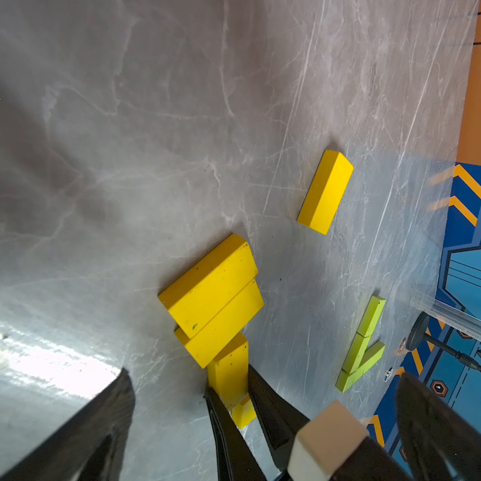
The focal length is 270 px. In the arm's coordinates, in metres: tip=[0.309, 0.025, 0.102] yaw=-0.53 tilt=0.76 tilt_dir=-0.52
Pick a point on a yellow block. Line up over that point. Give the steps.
Yellow block: at (336, 169)
Spot straight below the gripper: (160, 279)
Offset right in the picture: about 0.144 m
Offset up in the picture: about 0.037 m
Picture right, in the arm's axes = (cos(yaw), sin(yaw)) = (cos(-0.53), sin(-0.53)) = (0.863, -0.506)
Picture up, in the arm's axes = (-sin(yaw), cos(yaw)) = (0.506, 0.863)
Move = offset right * picture right + offset up * picture up = 0.144 * (0.863, -0.506) + 0.037 * (0.506, 0.863) = (0.143, -0.041) m
Goal = tip + move = (0.309, 0.025) + (0.143, -0.041) = (0.452, -0.016) m
Distance to move = sqrt(0.143^2 + (-0.041)^2) = 0.149 m
Already lined up (within 0.02 m)? 0.149 >= 0.02, so no
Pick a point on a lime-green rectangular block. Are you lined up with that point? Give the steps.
Lime-green rectangular block: at (346, 379)
Spot straight below the gripper: (160, 279)
Offset right in the picture: about 0.244 m
Offset up in the picture: about -0.293 m
Picture right, in the arm's axes = (cos(yaw), sin(yaw)) = (cos(-0.53), sin(-0.53)) = (0.863, -0.506)
Picture up, in the arm's axes = (-sin(yaw), cos(yaw)) = (0.506, 0.863)
Move = offset right * picture right + offset up * picture up = 0.244 * (0.863, -0.506) + (-0.293) * (0.506, 0.863) = (0.062, -0.376) m
Goal = tip + move = (0.309, 0.025) + (0.062, -0.376) = (0.371, -0.351) m
Distance to move = sqrt(0.062^2 + (-0.376)^2) = 0.381 m
Lined up (within 0.02 m)? 0.381 >= 0.02, so no
